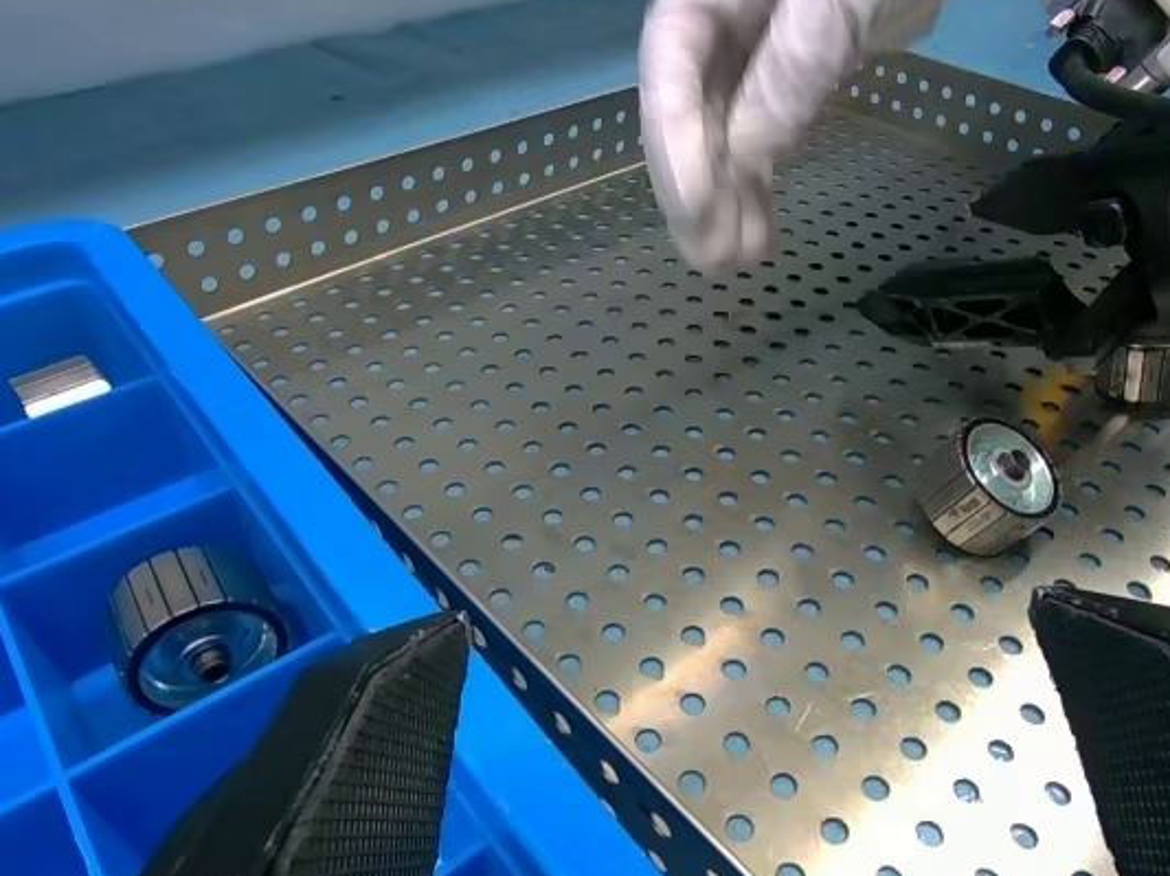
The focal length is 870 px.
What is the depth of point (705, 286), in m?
0.36
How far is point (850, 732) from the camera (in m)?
0.22
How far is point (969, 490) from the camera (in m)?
0.26
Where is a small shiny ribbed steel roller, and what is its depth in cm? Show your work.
Position in the image: (991, 481)
Endpoints: (941, 535), (1032, 443)
Apparent span = sqrt((1032 - 941)**2 + (535 - 443)**2) = 129 px
True span ~ 4.1 cm
Distance from the camera = focal length * true span / apparent span = 870 * 4.1 / 129 = 27.7 cm
